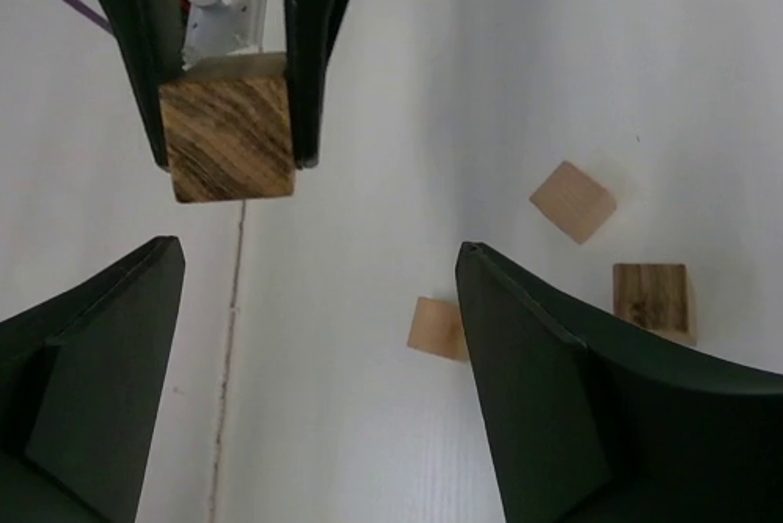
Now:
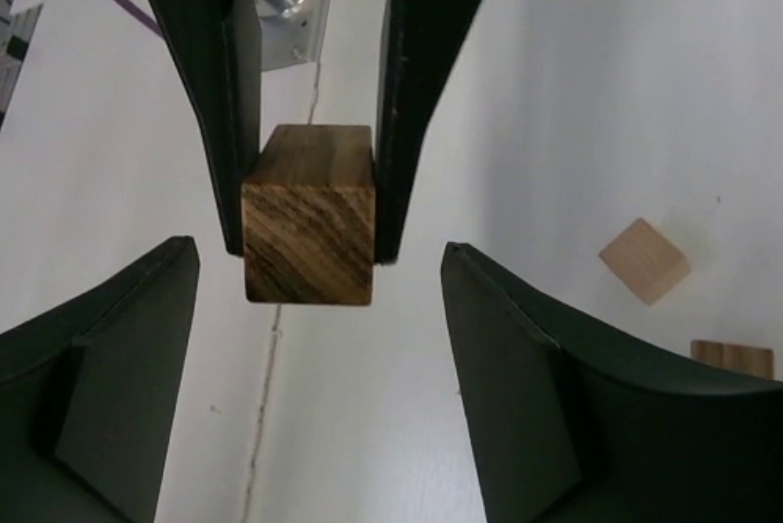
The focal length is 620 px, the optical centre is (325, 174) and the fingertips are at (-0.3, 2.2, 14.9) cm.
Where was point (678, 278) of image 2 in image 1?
[605, 216]
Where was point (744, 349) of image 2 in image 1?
[660, 267]
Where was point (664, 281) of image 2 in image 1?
[592, 219]
